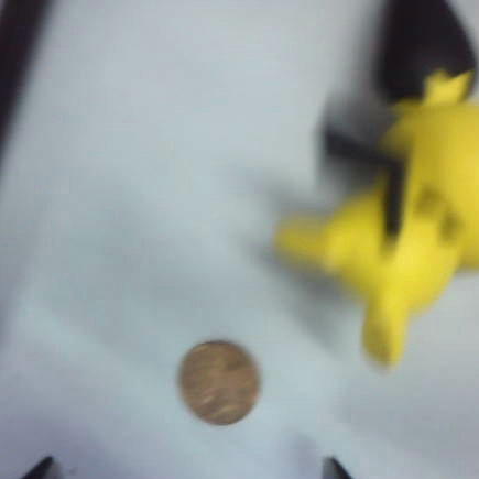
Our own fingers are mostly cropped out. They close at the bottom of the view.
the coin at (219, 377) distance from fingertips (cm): 2.7
